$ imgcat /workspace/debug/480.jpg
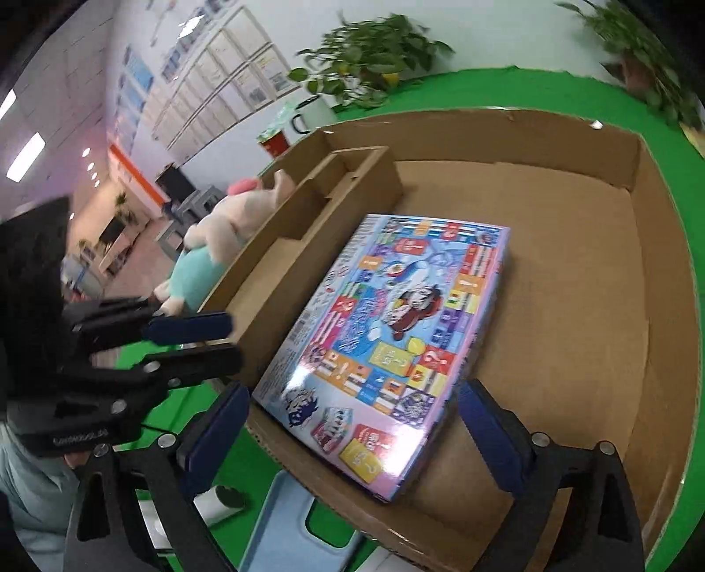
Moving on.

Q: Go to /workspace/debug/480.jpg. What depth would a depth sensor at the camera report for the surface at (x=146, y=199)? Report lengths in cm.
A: 398.7
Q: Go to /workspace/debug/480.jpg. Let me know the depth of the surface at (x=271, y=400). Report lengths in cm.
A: 16.0
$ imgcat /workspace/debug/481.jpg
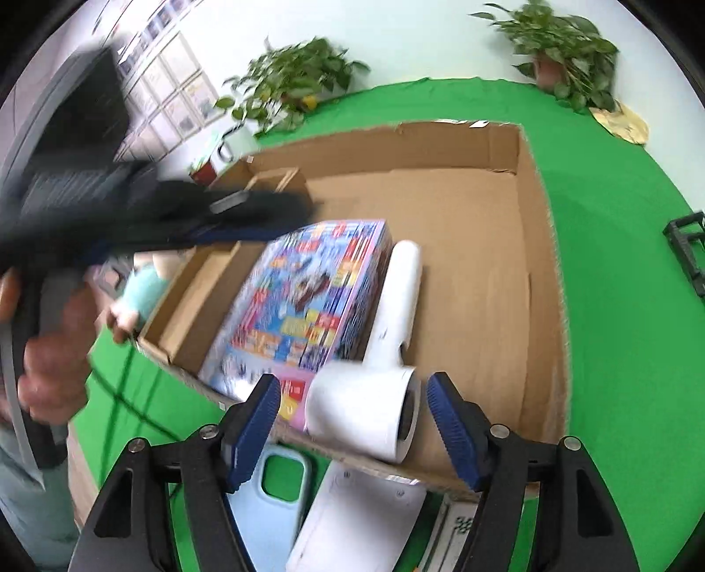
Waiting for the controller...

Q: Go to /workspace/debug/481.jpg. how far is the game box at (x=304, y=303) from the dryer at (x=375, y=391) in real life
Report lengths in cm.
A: 9.5
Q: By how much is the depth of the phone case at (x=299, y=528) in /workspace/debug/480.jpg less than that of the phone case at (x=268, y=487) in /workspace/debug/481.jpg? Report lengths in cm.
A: 3.3
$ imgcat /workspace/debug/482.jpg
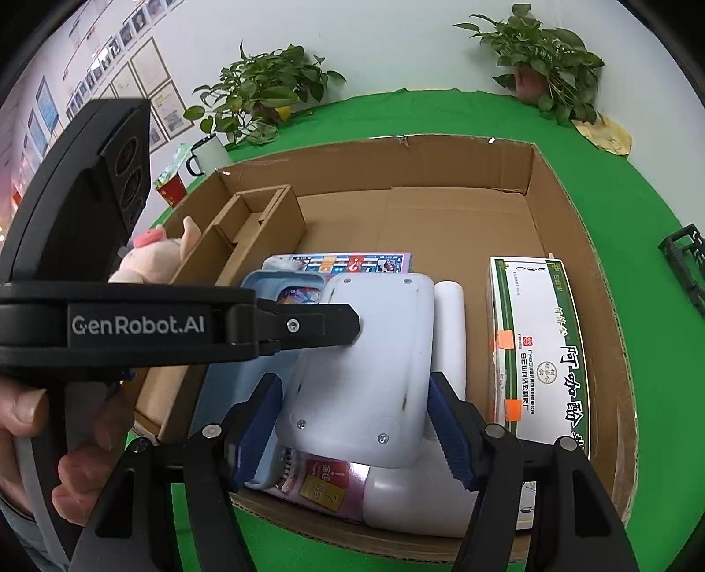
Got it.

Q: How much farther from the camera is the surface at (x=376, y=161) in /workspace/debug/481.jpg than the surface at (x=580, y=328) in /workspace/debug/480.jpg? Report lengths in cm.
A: 20.3
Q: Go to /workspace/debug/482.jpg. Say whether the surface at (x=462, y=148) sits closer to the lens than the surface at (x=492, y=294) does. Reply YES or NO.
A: NO.
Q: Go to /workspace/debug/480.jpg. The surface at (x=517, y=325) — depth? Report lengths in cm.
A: 14.9
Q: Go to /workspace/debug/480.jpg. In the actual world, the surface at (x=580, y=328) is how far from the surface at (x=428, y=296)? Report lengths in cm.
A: 10.5
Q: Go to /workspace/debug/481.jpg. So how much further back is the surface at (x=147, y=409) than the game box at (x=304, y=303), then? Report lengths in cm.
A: 4.3
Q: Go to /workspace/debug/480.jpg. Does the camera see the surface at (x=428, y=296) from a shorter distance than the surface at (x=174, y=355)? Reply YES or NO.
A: NO.
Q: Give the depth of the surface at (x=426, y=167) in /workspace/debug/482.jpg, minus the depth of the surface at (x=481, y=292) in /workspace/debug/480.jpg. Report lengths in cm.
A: 13.4
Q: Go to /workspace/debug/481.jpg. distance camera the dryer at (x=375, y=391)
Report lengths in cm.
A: 13.2
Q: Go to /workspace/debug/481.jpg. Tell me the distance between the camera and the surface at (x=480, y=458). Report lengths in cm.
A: 6.4
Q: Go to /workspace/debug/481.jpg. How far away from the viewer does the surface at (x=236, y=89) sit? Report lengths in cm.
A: 76.5
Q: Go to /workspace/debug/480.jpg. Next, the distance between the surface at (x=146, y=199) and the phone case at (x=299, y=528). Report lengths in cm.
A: 611.8
